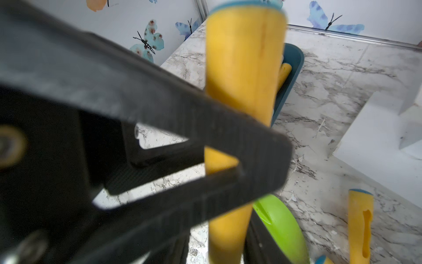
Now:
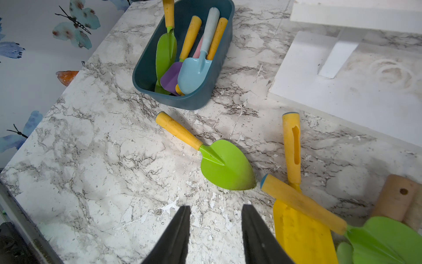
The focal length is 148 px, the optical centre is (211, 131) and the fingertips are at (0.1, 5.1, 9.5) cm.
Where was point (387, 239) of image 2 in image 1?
out of view
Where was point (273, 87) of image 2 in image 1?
[339, 151]
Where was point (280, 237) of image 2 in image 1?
out of view
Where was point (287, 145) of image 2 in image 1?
[353, 228]
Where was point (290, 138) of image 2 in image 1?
[359, 222]
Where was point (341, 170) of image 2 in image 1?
out of view
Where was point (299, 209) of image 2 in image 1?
out of view
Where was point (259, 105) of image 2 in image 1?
[317, 165]
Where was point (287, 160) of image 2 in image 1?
[352, 247]
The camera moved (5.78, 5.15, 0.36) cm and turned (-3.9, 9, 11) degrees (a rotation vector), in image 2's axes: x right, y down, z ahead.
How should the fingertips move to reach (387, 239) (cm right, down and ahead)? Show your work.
Same point in image 1: out of view, so can't triangulate
Depth by eye: about 16.4 cm
Right of the camera: about 19.5 cm
Down from the camera: about 11.3 cm
From the fingertips = (right, down, depth) - fingertips = (19.5, 11.3, 16.4) - (0.1, 5.1, 9.5) = (19.4, 6.2, 6.9) cm
Between the fingers? no
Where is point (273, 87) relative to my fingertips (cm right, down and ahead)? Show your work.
Same point in image 1: (339, 151)
Lens distortion: small, but non-square pixels can throw off triangulation
Depth by eye: about 27.3 cm
Right of the camera: about 11.4 cm
Down from the camera: about -7.5 cm
From the fingertips = (right, down, depth) - fingertips = (11.4, -7.5, 27.3) - (0.1, 5.1, 9.5) = (11.3, -12.6, 17.8) cm
Between the fingers? no
